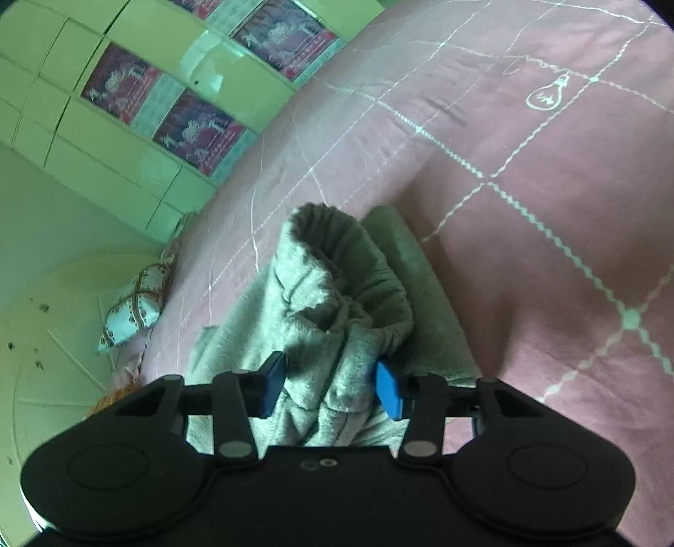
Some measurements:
In this photo, does the spot at pixel (413, 91) lie less than 60 centimetres from the point the shot was taken from? Reply YES or NO.
YES
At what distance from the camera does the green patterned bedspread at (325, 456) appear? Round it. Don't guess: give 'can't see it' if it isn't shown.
can't see it
From the camera, how far is the spot at pixel (543, 279)? Round it.
about 15 centimetres
